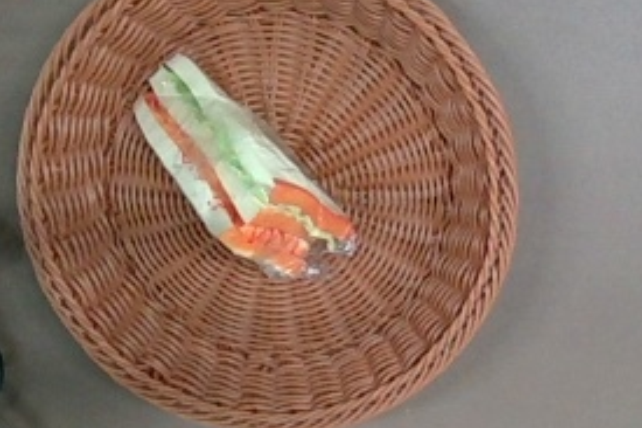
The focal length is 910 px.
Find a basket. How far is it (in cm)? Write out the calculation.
Location: (363, 76)
Edges: (19, 187), (514, 187)
Size in pixels = 514 - 19 = 495 px
Actual size ≈ 29.3 cm
Depth = focal length × actual size / size in pixels = 910 × 29.3 / 495 = 53.9 cm
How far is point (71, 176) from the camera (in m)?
0.55
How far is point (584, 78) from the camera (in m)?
0.57
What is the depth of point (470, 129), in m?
0.54
